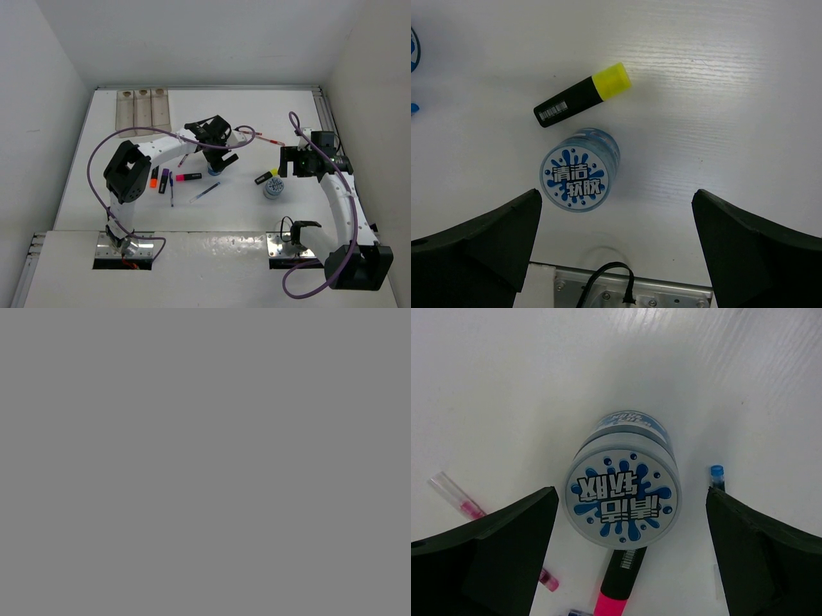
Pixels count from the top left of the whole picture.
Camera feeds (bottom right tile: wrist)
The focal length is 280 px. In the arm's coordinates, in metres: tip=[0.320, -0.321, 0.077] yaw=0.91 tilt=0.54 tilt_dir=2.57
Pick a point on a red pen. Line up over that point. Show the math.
Red pen: at (461, 501)
Going straight down, the gripper lands at: (628, 494)
Offset right in the picture ≈ -0.146 m
Offset up in the picture ≈ -0.040 m
Picture right, in the arm's axes = (cos(yaw), sin(yaw)) = (cos(0.91), sin(0.91)) = (0.614, 0.790)
Picture up, in the arm's axes = (-sin(yaw), cos(yaw)) = (-0.790, 0.614)
Move = offset right × picture right + offset up × picture up = -0.146 × (0.614, 0.790) + (-0.040) × (-0.790, 0.614) = (-0.058, -0.140) m
New position = tip + move = (0.320, -0.321) + (-0.058, -0.140) = (0.262, -0.461) m
Distance to move = √((-0.058)² + (-0.140)²) = 0.152 m
Lined up before moving (within 0.02 m)? 0.152 ≥ 0.02, so no
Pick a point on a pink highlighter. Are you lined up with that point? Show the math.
Pink highlighter: at (617, 588)
Going straight down, the gripper lands at: (628, 494)
Offset right in the picture ≈ -0.018 m
Offset up in the picture ≈ -0.119 m
Picture right, in the arm's axes = (cos(yaw), sin(yaw)) = (cos(0.91), sin(0.91)) = (0.614, 0.790)
Picture up, in the arm's axes = (-sin(yaw), cos(yaw)) = (-0.790, 0.614)
Move = offset right × picture right + offset up × picture up = -0.018 × (0.614, 0.790) + (-0.119) × (-0.790, 0.614) = (0.083, -0.087) m
New position = tip + move = (0.320, -0.321) + (0.083, -0.087) = (0.403, -0.408) m
Distance to move = √(0.083² + (-0.087)²) = 0.120 m
Lined up (within 0.02 m)? 0.120 ≥ 0.02, so no
